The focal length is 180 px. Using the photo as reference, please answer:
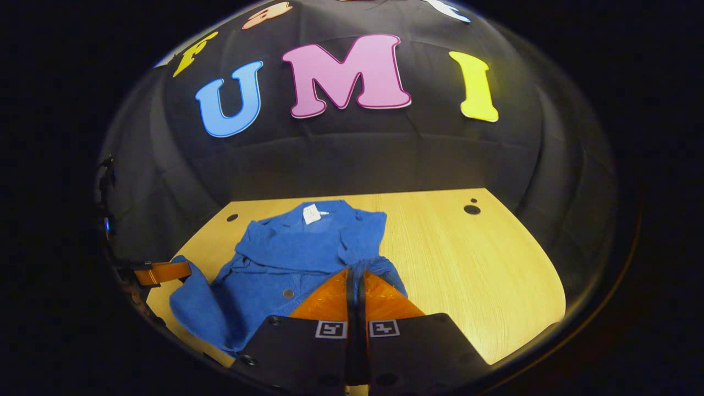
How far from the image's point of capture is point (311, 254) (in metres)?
0.344

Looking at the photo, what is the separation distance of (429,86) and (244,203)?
857 mm

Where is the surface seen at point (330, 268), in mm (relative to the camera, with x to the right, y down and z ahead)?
(-41, 139, 302)

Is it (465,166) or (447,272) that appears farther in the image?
(465,166)

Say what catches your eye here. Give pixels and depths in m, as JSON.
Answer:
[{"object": "garment", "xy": [297, 247], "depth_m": 0.365}, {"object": "wooden table", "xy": [467, 258], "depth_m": 0.285}]

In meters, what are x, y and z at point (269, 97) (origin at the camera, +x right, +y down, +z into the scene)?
(-0.266, -0.379, 0.416)

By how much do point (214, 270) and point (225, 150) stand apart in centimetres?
49.6

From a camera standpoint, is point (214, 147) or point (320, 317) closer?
point (320, 317)

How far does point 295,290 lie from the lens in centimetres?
26.7

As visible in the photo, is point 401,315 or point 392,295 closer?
point 401,315

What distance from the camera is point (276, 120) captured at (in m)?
0.467

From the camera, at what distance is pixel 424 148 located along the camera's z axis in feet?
1.587

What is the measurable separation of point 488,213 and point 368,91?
0.523 meters

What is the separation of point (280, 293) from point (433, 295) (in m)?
0.268

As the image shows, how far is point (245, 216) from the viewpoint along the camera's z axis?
58.2 cm

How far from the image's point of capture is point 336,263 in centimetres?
31.5

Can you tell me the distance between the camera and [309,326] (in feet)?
0.200

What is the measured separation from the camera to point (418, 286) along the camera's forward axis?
0.256 meters
